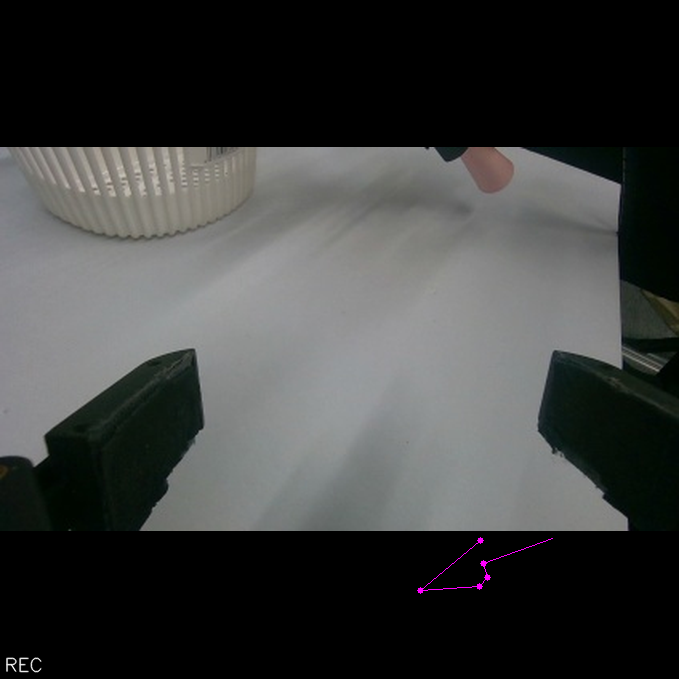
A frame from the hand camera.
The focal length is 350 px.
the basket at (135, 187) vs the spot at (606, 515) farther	basket at (135, 187)
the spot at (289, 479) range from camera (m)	0.147
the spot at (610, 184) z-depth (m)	0.454
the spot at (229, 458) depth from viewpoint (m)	0.148
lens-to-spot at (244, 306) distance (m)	0.205
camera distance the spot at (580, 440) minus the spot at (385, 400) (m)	-0.106
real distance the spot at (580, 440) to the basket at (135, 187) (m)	0.233
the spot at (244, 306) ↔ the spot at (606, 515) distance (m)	0.212
